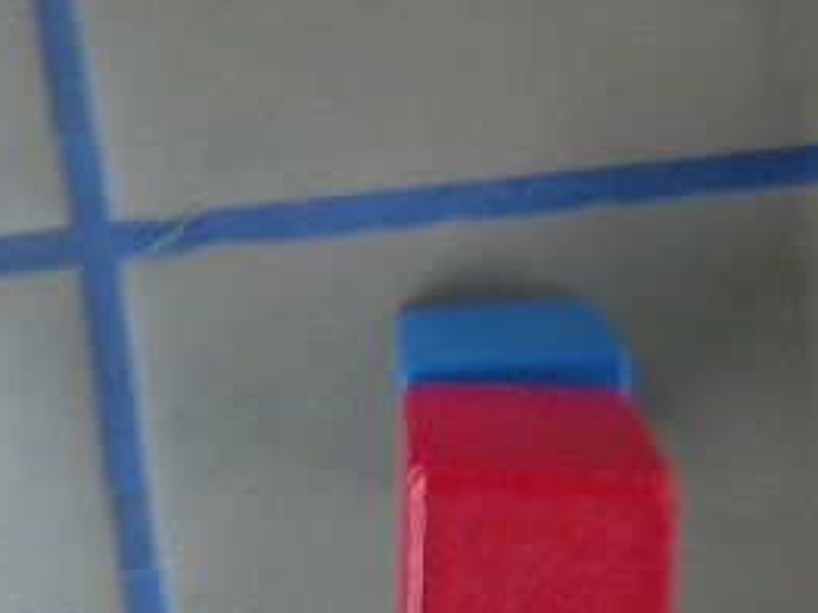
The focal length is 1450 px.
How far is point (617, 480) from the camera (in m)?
0.259
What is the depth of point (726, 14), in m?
0.344
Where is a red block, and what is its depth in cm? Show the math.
Location: (536, 486)
Endpoints: (399, 550), (670, 550)
Span in the image = 670 − 399 = 271 px
Actual span ≈ 4.9 cm
Distance from the camera = focal length × actual span ÷ span in the image = 1450 × 4.9 ÷ 271 = 26.2 cm
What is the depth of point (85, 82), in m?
0.341
